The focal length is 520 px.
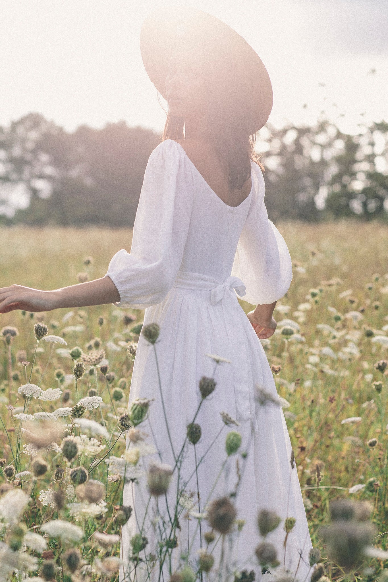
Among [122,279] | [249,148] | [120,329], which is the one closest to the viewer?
[122,279]

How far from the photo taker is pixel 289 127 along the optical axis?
2.75 m

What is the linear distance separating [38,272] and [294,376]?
4.97m

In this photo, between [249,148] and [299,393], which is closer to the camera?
[249,148]

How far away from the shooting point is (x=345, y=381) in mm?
2902

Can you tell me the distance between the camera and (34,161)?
36125mm

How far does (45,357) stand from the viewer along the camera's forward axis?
334 cm

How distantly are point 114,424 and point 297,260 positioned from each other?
4.08 m

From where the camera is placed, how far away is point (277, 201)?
22.1 meters

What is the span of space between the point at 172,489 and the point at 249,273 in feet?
2.56

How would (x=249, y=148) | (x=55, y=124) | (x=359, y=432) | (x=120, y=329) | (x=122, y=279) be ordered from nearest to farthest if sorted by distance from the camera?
(x=122, y=279), (x=249, y=148), (x=359, y=432), (x=120, y=329), (x=55, y=124)

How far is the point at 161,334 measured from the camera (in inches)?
54.7

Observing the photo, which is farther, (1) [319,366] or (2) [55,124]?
(2) [55,124]

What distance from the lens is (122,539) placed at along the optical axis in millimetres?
1369

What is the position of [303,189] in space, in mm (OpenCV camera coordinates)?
(5139, -4733, 24406)

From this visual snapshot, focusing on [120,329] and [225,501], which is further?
[120,329]

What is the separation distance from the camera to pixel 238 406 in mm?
1394

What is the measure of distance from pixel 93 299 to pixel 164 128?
0.65m

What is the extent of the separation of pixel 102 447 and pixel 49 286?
4.74m

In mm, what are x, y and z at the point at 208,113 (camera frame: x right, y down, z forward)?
(39, -483, 1417)

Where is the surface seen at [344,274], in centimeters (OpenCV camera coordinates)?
(151, -17, 523)

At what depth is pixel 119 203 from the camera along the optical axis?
1199 inches

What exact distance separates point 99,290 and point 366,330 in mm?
1741
